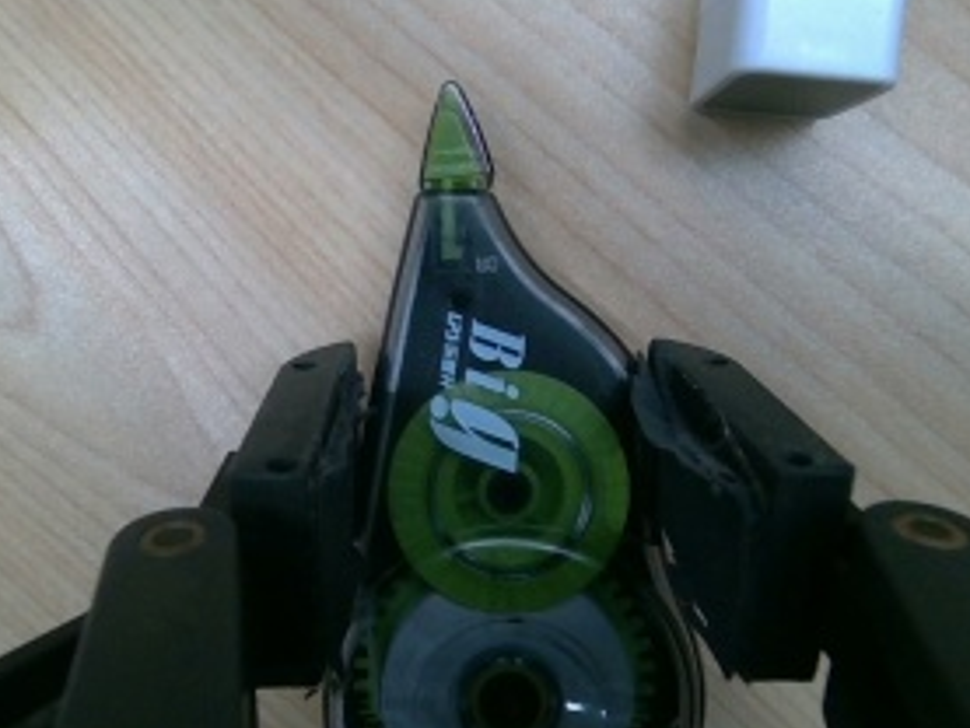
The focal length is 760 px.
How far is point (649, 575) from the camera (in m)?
0.082
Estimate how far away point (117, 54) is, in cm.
10.8
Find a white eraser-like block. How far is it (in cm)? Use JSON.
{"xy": [803, 15], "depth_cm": 8.8}
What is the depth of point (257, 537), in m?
0.069
